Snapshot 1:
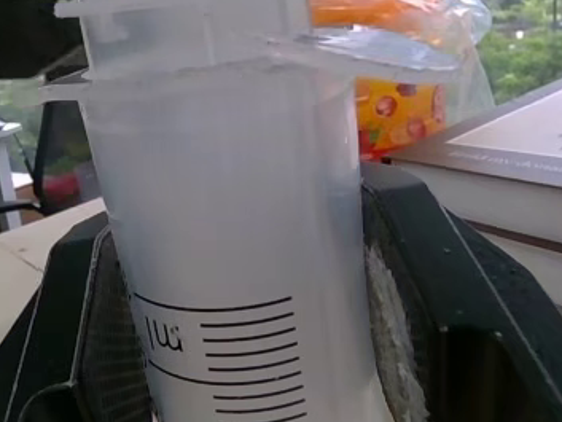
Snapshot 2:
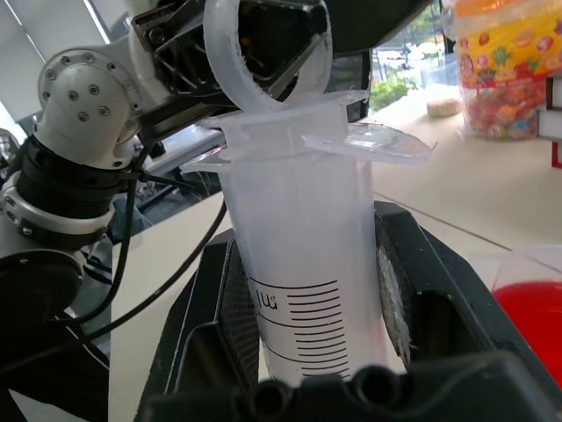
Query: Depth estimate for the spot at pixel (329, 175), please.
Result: Roughly 7.2 centimeters.
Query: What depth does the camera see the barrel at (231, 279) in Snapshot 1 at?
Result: It's roughly 7.8 centimeters from the lens.
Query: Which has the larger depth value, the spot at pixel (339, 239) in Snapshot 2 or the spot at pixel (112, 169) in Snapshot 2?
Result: The spot at pixel (112, 169) in Snapshot 2 is further.
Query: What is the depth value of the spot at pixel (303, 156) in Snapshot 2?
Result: Depth: 7.0 centimeters.
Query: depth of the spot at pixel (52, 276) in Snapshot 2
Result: 22.9 centimeters from the camera.
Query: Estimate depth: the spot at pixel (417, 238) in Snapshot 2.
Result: Maybe 7.1 centimeters.
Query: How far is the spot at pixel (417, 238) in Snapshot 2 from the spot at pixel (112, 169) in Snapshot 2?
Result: The distance is about 19.9 centimeters.
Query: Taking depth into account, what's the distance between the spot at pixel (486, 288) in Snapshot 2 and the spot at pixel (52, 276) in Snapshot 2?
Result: That's roughly 25.3 centimeters.
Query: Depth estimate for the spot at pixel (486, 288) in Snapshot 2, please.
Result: I'd estimate 6.2 centimeters.
